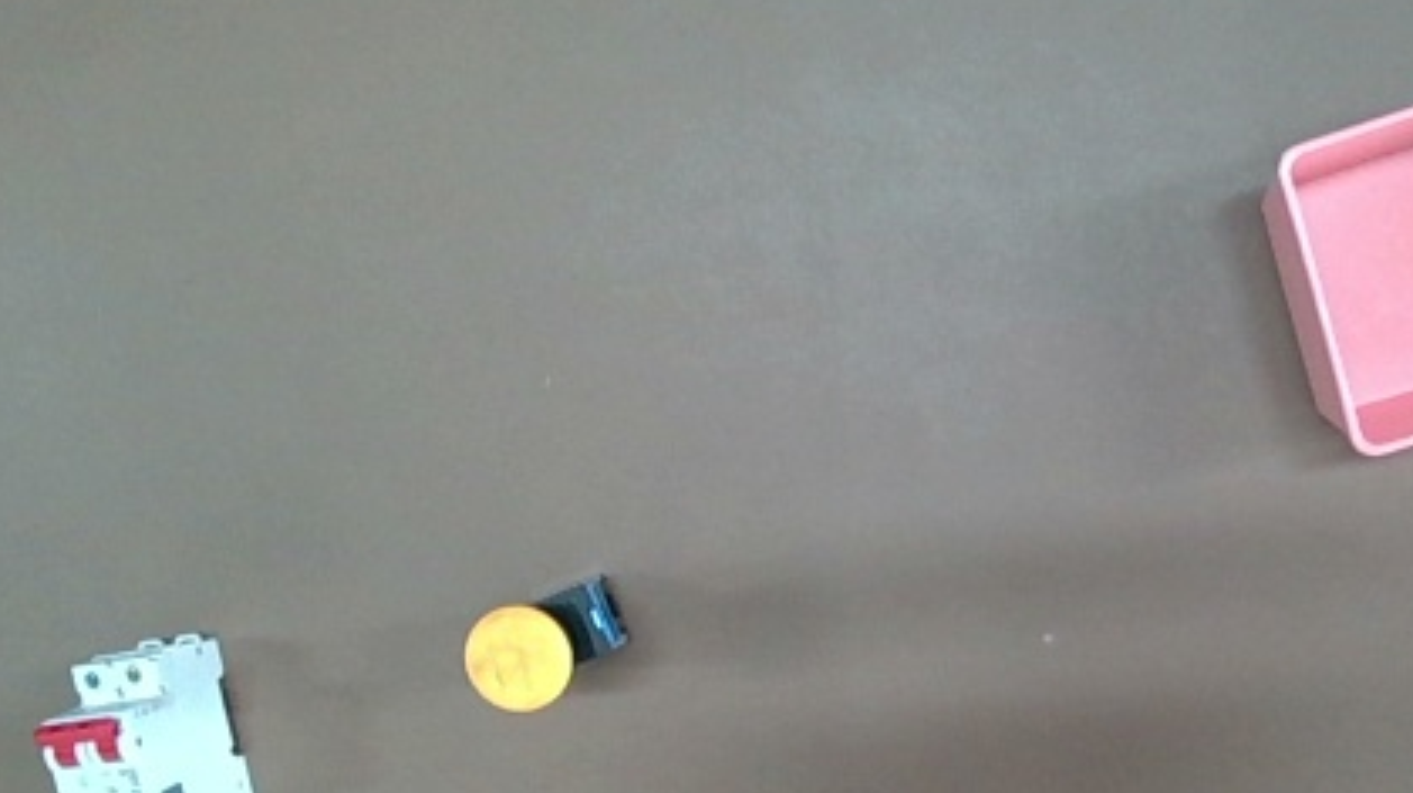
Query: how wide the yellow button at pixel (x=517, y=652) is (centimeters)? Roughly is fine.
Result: 4 cm.
